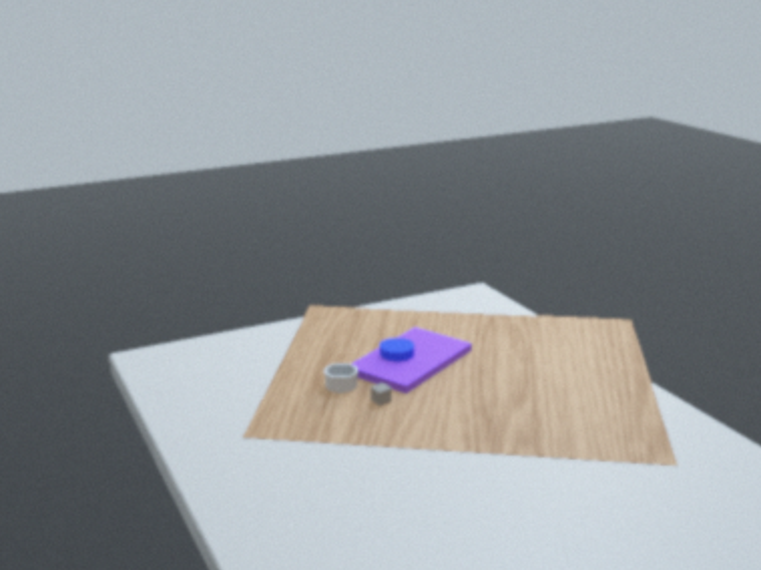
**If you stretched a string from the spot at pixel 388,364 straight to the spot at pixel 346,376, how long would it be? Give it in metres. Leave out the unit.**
0.071

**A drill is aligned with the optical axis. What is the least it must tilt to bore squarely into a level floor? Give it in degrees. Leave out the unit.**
69

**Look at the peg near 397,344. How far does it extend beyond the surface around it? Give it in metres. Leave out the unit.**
0.013

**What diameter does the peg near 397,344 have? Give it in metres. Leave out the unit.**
0.043

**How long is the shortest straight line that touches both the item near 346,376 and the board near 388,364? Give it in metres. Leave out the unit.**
0.009

